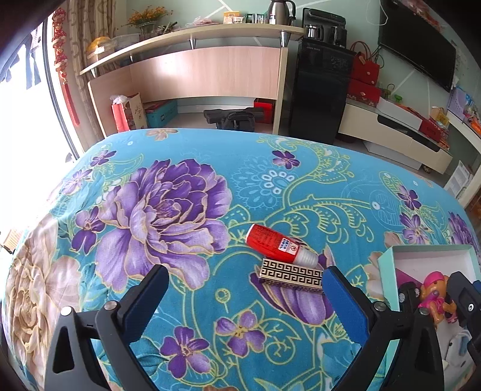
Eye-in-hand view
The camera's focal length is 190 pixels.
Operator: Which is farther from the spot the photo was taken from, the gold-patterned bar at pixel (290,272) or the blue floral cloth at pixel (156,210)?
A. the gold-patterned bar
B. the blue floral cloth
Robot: B
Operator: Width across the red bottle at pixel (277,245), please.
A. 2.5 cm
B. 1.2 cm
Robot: A
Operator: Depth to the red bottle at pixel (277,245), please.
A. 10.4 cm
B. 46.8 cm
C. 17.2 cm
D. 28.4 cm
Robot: C
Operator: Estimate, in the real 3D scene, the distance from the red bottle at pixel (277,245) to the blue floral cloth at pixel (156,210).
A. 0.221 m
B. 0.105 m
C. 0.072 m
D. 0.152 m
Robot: D
